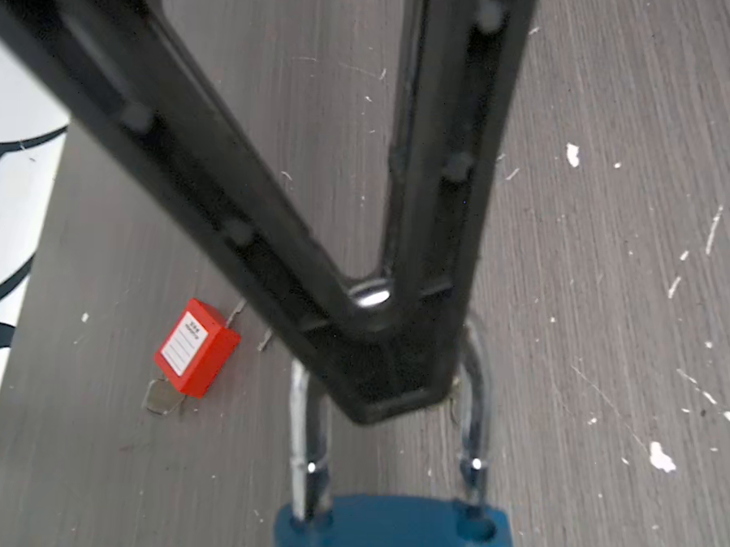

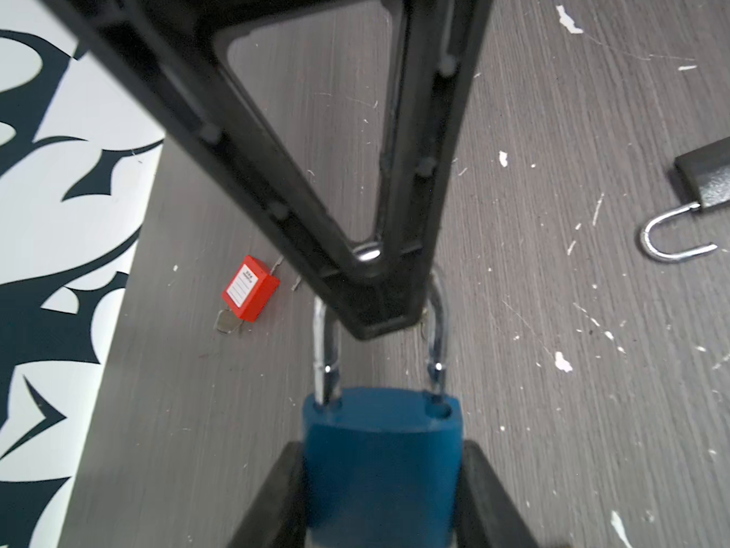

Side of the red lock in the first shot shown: left.
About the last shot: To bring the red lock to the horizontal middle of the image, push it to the right.
